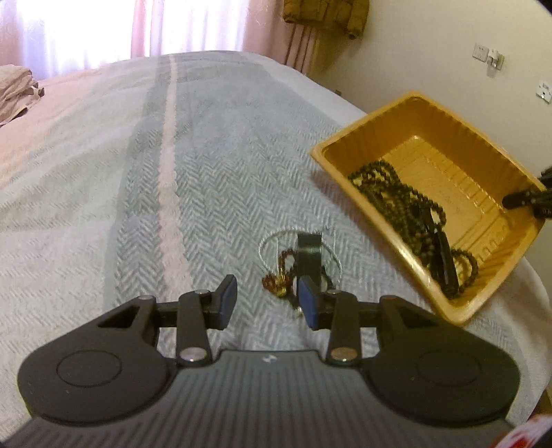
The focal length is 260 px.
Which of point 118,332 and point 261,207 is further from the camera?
point 261,207

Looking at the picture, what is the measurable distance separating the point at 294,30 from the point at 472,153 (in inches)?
72.42

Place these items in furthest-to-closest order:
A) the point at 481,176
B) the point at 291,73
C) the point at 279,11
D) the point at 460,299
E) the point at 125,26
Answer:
the point at 279,11, the point at 125,26, the point at 291,73, the point at 481,176, the point at 460,299

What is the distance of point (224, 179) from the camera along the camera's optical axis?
31.9 centimetres

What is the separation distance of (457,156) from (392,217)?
15.5cm

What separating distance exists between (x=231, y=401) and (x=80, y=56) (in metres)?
2.022

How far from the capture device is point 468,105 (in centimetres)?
93.0

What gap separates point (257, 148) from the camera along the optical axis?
15.27 inches

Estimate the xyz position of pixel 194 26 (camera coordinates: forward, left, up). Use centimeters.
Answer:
(129.5, 49.7, 127.5)

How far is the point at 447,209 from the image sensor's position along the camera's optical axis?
276 millimetres

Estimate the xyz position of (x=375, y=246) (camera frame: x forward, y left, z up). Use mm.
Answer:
(258, -115, -31)

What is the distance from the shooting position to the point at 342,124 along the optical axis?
51.8cm

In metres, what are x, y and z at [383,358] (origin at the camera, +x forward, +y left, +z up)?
(0.054, -0.030, -0.037)

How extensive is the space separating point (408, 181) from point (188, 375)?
0.359 m

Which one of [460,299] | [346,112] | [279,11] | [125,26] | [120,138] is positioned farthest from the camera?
[279,11]

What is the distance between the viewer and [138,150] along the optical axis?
339 millimetres

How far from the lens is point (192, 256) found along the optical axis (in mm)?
226

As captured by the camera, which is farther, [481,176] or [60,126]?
[60,126]

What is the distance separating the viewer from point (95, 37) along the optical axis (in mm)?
1072

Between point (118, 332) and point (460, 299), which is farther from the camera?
point (460, 299)

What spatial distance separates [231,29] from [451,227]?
1.833 meters

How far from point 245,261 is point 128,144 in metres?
0.275

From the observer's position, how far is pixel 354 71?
5.337ft
